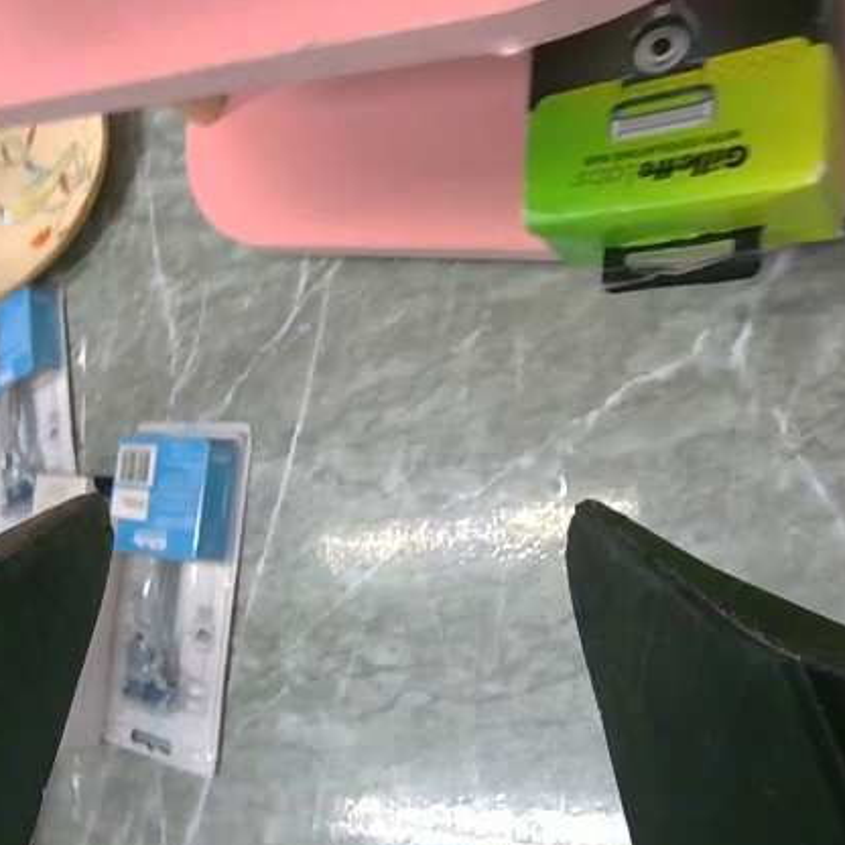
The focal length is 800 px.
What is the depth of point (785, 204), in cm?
25.0
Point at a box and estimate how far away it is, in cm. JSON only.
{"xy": [685, 131], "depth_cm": 26.1}
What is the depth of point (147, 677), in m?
0.476
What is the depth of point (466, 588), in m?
0.370
